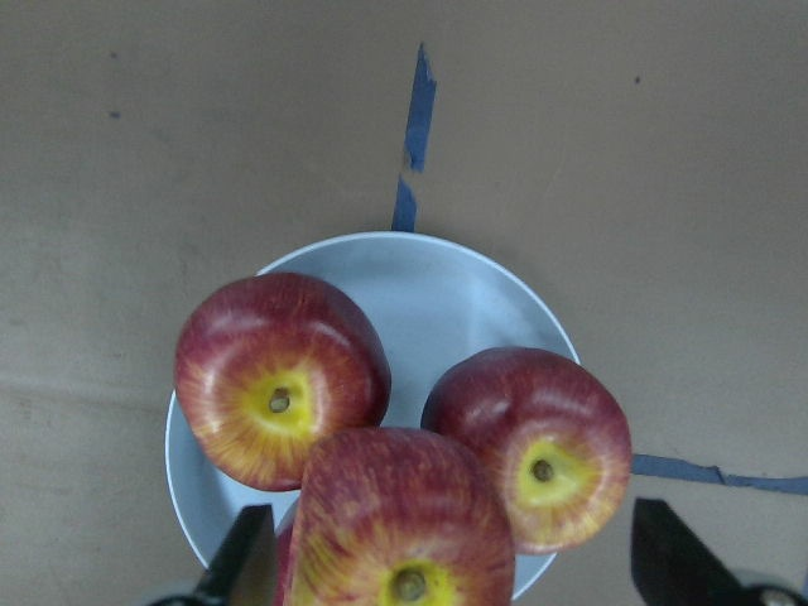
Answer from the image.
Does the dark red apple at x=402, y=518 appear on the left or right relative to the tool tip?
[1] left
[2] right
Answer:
1
